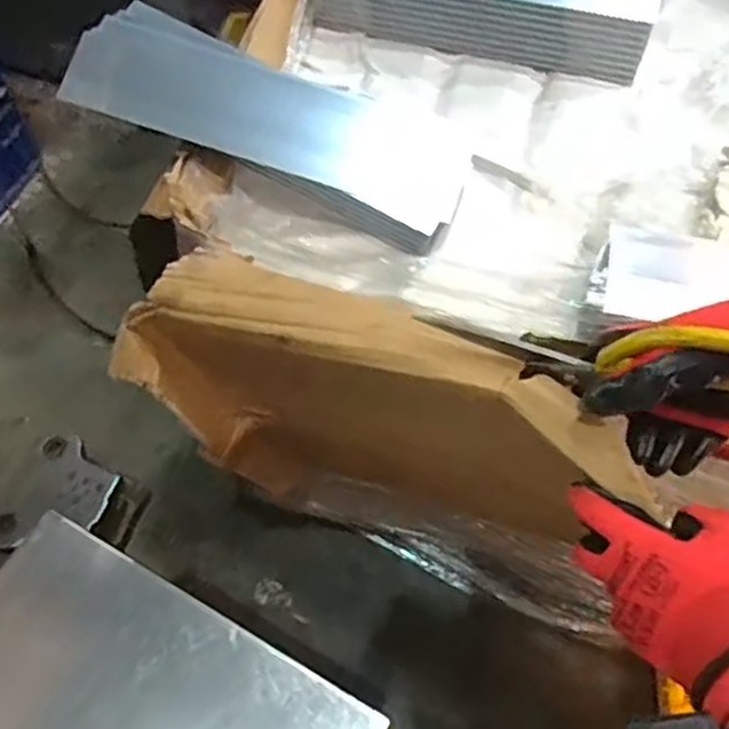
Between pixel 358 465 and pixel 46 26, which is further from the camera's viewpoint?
pixel 46 26

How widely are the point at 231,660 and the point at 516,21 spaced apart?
0.610 metres

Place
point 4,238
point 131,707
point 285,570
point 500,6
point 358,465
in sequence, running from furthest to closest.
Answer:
point 4,238, point 285,570, point 358,465, point 500,6, point 131,707

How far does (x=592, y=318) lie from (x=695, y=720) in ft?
0.884

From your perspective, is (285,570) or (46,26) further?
(46,26)

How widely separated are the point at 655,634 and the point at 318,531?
29.98 inches

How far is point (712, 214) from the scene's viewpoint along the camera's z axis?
0.601 m

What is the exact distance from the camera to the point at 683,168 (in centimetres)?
65.6

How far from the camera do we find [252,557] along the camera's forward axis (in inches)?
41.62

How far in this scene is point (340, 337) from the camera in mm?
514

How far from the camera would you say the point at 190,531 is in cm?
104.0

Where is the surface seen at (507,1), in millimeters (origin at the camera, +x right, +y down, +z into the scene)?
(132, -334, 684)

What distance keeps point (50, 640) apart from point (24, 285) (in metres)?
0.827

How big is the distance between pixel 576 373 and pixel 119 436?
2.993 ft

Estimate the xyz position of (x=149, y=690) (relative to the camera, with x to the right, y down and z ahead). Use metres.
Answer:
(-0.157, 0.239, 0.547)

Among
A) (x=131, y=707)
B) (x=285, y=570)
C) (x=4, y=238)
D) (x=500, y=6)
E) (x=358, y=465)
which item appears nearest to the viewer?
(x=131, y=707)

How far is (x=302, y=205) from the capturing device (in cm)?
62.6

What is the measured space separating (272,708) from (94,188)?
1151 millimetres

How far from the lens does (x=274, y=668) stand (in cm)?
55.2

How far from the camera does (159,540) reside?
1.019 metres

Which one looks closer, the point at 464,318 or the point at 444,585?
the point at 464,318

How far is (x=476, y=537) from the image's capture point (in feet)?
3.097

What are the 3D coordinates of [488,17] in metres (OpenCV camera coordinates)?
(0.116, -0.327, 0.699)
